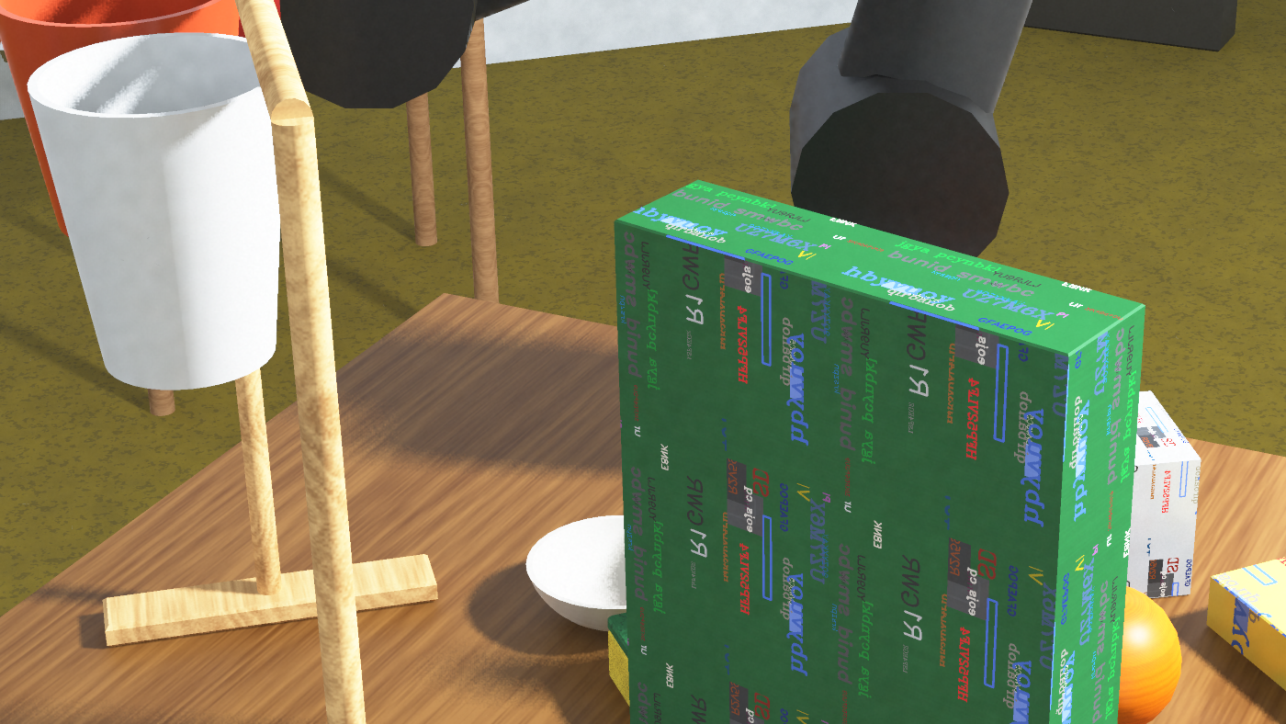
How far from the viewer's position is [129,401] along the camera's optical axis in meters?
2.907

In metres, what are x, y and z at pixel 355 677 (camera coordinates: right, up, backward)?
(-0.089, -0.098, -0.792)

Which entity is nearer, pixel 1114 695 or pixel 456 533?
pixel 1114 695

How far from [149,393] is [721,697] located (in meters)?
1.925

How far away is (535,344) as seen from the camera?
1.513 metres

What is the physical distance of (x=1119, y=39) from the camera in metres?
3.957

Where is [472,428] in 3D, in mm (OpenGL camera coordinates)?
(-95, -37, -1416)

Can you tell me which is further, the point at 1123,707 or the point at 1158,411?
the point at 1158,411

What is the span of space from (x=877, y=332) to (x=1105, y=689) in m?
0.167

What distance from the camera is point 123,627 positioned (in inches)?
47.86

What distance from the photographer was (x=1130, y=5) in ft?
12.869

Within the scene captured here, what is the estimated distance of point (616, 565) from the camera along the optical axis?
1.263m

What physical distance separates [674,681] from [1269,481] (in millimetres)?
434

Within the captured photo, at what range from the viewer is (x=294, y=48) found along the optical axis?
3.991 ft

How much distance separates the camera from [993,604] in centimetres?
92.2

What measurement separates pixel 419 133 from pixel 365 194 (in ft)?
0.852

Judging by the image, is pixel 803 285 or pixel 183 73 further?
pixel 803 285
